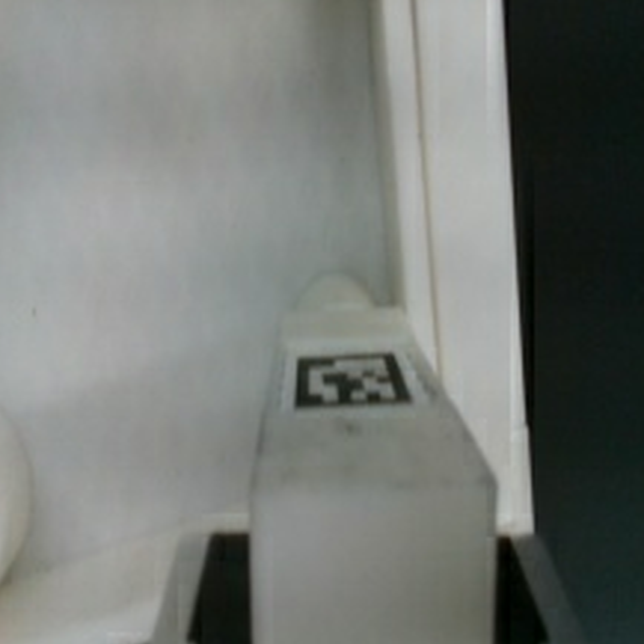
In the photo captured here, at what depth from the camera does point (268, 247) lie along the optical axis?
0.15 meters

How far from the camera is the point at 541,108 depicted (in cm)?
14.5

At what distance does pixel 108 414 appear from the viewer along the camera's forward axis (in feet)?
0.50

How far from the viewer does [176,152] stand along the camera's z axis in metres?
0.14

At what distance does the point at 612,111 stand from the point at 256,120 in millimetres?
110

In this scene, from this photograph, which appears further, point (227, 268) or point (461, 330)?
point (227, 268)

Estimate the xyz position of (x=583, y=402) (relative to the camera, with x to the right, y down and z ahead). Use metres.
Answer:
(0.087, 0.015, 0.156)

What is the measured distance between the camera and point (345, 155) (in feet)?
0.47

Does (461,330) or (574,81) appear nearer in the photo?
(461,330)

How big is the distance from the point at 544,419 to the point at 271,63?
10.9 cm

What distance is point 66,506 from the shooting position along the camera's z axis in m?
0.15

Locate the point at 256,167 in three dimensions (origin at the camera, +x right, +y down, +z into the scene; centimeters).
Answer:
(-2.0, -2.7, 14.4)

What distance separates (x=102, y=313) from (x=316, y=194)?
7.0cm

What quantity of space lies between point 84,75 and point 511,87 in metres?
0.13

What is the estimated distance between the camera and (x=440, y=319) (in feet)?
0.40

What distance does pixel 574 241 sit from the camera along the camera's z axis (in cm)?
15.0

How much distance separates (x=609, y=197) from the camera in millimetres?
148

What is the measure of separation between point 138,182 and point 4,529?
0.242 ft

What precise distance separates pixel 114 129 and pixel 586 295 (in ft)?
0.49

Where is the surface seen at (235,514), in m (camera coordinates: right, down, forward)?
(-0.028, 0.036, 0.154)

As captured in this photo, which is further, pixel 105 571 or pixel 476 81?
pixel 105 571
